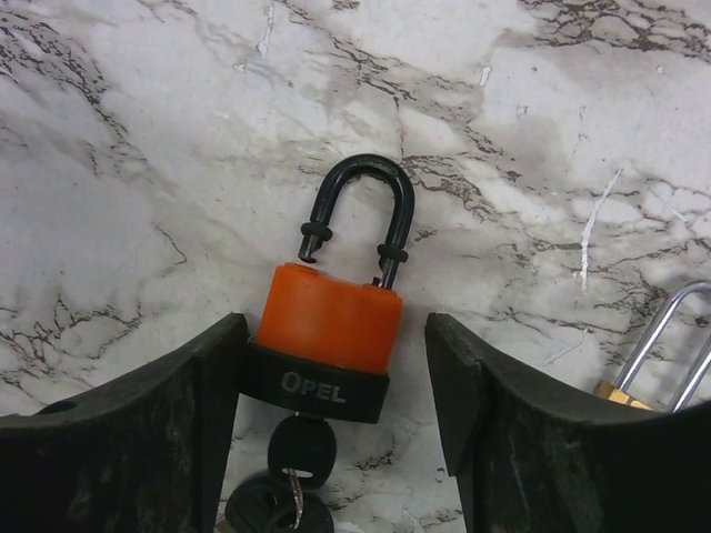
[request] Give me the depth of the black shackle. I need it in centimetres.
[reply] about 14.4 cm
[request] I need the actual distance from the spot at pixel (258, 504) to the spot at pixel (216, 48), not the on-screen one. I need it in centimetres.
[reply] about 15.8 cm
[request] Where in the image do you see a key, and how far from the camera (in centimetres)?
[reply] (301, 445), 14.1 cm
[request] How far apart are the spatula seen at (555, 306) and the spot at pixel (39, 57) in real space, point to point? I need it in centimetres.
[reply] spatula not found
[request] Tell me the distance from the viewpoint to the orange padlock. I need it in centimetres.
[reply] about 13.2 cm
